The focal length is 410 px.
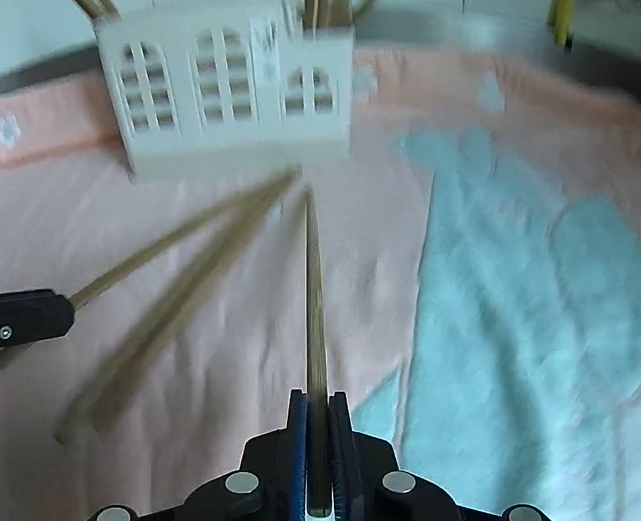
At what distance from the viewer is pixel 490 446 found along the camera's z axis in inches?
5.86

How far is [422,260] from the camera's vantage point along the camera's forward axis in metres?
0.238

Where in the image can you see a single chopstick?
(314, 279)

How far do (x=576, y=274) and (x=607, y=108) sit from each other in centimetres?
29.2

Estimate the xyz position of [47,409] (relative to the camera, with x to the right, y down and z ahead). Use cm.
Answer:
(-13.5, 7.0, 16.1)

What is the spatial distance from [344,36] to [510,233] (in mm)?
181

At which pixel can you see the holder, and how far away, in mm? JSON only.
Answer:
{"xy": [233, 93], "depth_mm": 284}

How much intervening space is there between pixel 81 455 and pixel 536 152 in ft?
1.410

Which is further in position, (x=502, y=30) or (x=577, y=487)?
(x=502, y=30)

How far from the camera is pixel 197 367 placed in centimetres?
18.3

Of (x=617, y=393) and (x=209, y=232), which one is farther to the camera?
(x=209, y=232)

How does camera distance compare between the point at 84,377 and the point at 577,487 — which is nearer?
the point at 577,487

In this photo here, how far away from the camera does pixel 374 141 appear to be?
365mm

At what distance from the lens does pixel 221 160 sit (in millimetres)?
318

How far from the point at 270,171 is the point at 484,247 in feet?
0.567

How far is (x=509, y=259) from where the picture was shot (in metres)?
0.238

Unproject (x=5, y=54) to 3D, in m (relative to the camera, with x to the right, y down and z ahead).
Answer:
(-0.383, -0.268, 0.352)

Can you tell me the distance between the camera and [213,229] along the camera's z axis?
26.5cm

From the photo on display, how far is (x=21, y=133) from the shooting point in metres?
0.383
